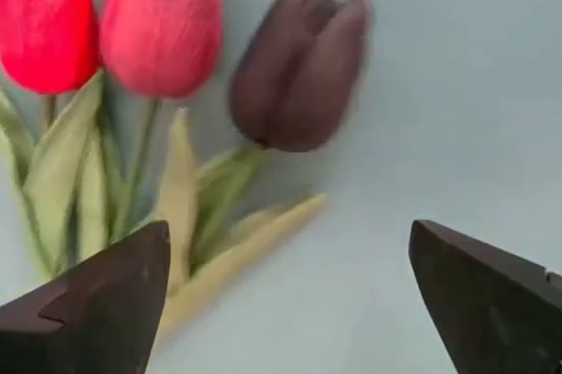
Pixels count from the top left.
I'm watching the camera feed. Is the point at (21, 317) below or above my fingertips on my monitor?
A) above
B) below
B)
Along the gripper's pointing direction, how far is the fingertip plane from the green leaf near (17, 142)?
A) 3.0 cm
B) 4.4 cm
B)
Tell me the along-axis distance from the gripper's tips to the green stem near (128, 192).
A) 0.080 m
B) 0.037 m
B)
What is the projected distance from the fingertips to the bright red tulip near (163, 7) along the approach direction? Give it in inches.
0.3 in
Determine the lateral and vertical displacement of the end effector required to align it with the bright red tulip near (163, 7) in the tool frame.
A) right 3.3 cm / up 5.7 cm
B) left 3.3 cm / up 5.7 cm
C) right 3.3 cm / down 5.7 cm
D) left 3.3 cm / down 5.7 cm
B)
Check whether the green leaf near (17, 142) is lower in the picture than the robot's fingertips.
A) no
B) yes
A)
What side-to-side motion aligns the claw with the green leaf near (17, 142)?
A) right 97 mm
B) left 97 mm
B)
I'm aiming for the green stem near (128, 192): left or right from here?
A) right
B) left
B)
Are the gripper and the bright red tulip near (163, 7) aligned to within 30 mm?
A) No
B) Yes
A)
